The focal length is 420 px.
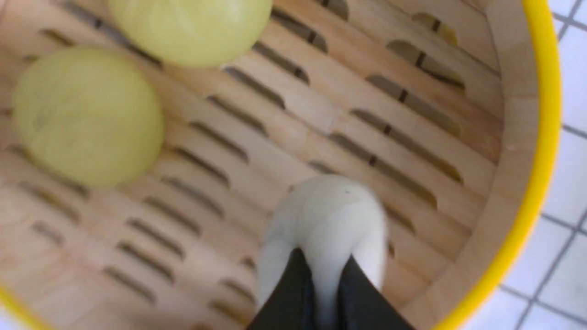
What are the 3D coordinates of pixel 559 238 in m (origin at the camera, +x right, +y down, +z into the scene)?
(0.133, 0.034, 0.216)

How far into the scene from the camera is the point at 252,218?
0.20 metres

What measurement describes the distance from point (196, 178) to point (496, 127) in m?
0.14

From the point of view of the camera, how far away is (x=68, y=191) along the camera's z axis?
0.20 metres

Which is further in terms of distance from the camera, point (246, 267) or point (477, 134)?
point (246, 267)

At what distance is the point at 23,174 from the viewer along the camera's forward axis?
7.94 inches

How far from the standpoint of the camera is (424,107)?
17.9 centimetres

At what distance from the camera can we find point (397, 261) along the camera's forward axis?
18.8cm

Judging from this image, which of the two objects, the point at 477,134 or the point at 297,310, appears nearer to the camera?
the point at 297,310

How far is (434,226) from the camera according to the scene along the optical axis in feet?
0.60

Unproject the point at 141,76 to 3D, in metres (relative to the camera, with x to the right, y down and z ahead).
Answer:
(-0.068, -0.041, 0.177)

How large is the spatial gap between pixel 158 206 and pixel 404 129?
0.12 m

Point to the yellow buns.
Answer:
(87,114)

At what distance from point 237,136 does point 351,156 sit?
0.05 m

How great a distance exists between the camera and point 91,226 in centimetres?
20.6

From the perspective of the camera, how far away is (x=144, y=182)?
0.659ft

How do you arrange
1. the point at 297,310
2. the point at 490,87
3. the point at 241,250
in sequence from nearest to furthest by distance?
the point at 297,310, the point at 490,87, the point at 241,250

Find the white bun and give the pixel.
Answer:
[330, 215]
